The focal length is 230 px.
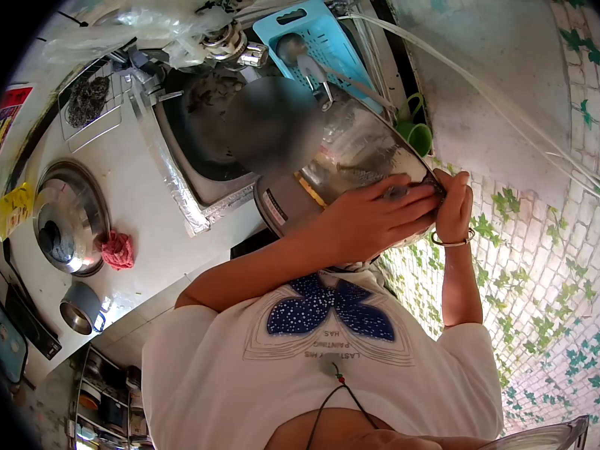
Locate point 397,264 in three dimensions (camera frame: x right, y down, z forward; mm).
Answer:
(569, 228, 1261)

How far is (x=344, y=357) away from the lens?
0.690 feet

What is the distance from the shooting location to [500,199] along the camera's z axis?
395 millimetres

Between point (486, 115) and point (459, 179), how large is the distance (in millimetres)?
317

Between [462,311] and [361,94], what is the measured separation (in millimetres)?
552

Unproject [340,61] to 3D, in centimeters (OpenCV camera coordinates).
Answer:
(9.1, -43.2, 49.1)

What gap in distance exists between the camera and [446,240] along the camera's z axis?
25.4 cm

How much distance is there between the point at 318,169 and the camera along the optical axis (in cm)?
29.1

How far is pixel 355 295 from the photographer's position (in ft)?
0.895

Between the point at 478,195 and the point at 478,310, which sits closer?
the point at 478,310

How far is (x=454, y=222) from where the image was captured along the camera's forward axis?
0.747 ft

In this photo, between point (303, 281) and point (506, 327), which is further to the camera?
point (506, 327)

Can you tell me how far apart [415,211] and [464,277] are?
5.50 inches

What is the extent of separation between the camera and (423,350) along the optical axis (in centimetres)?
20.3

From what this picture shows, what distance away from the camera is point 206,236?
1.763ft

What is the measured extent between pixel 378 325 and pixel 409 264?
98.8 centimetres

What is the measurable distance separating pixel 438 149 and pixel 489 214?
0.228 m

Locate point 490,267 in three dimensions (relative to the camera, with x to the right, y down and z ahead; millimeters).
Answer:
(567, 120, 511)

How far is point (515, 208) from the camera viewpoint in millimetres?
356

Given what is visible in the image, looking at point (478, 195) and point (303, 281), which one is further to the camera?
point (478, 195)

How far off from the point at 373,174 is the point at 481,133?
372 millimetres
